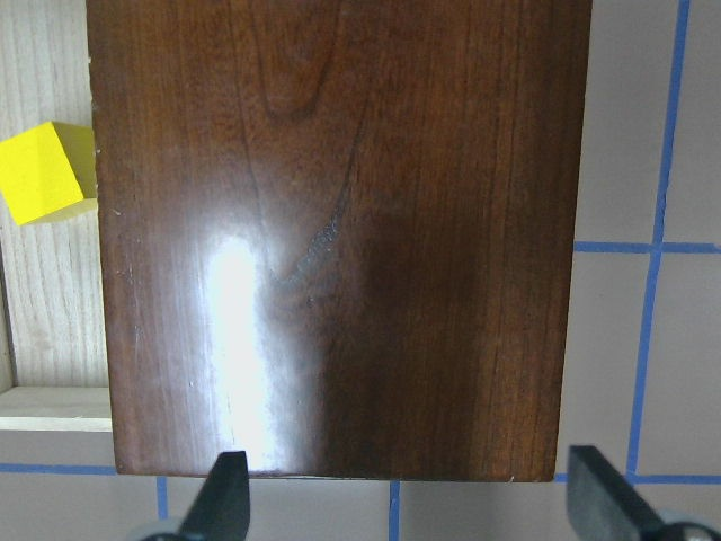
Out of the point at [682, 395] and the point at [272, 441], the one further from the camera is the point at [682, 395].
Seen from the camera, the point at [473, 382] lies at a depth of 0.296 metres.
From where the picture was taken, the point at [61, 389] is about 0.387 metres away.
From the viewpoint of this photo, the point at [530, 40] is 0.266 metres away.
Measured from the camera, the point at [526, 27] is 0.265 metres away.
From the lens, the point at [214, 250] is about 0.285 metres away.
